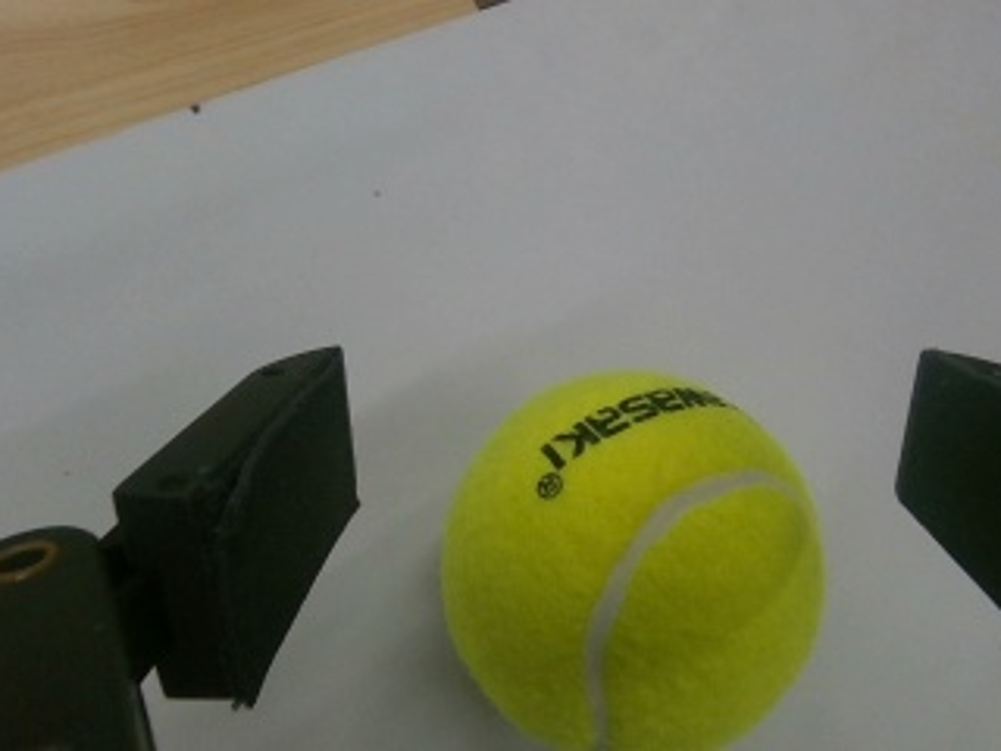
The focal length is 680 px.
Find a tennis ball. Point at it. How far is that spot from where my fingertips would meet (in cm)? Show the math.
Where the fingertips would meet: pixel (617, 387), depth ~ 11.2 cm
Tennis ball: pixel (633, 561), depth ~ 9.4 cm
Forward = object depth - fingertip depth = 9.4 - 11.2 = -1.8 cm
Right of the fingertips ~ 0.1 cm
Down from the fingertips ~ 2.4 cm
Distance = sqrt(forward**2 + right**2 + down**2) = sqrt((-1.8)**2 + 0.1**2 + 2.4**2) = 3.0 cm
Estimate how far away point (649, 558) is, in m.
0.094
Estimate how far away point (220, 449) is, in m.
0.071
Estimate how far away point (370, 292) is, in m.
0.179
